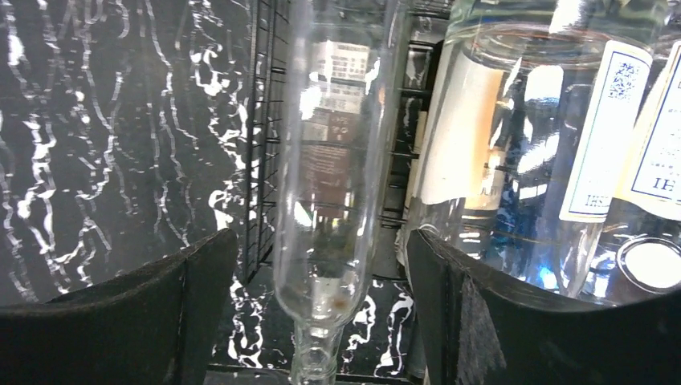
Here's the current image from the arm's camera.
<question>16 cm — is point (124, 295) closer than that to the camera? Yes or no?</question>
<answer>yes</answer>
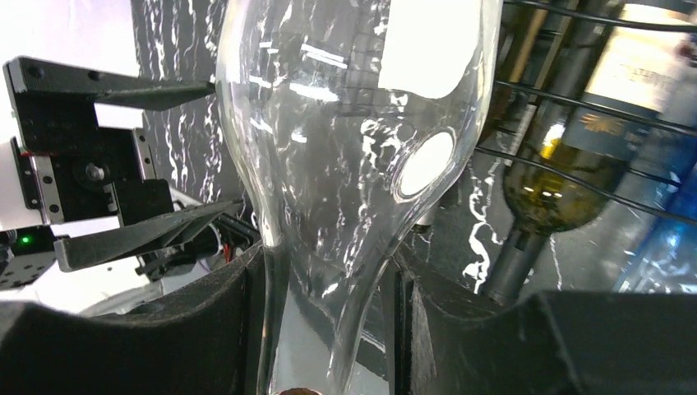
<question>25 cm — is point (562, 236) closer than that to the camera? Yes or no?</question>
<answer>no</answer>
